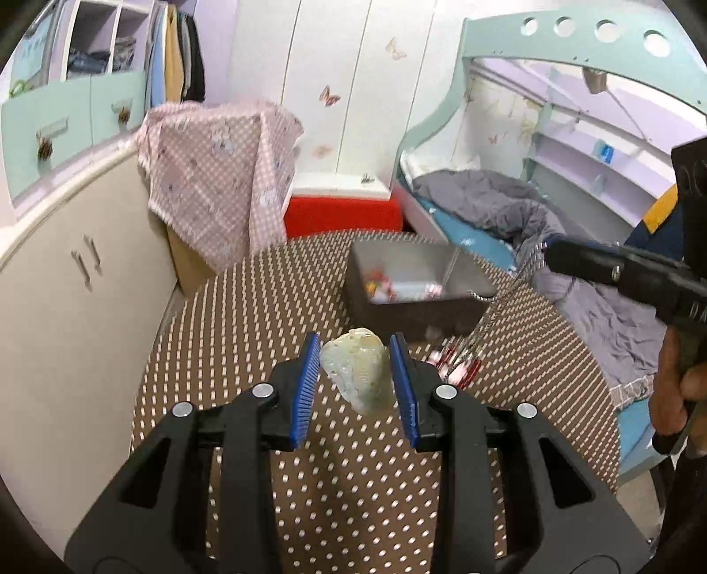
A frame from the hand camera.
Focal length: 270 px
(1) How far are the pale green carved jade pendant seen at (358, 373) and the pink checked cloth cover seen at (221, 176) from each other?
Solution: 94.7 centimeters
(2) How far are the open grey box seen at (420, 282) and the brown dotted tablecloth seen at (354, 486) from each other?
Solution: 25.7 centimeters
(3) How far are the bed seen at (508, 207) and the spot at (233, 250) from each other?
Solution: 121.5 centimeters
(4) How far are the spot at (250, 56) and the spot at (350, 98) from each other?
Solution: 65.7 centimeters
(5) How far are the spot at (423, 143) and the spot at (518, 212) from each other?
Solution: 85.3 centimeters
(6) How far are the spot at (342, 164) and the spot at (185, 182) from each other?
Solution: 104.7 centimeters
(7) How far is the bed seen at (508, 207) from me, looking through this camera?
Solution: 110.5 centimeters
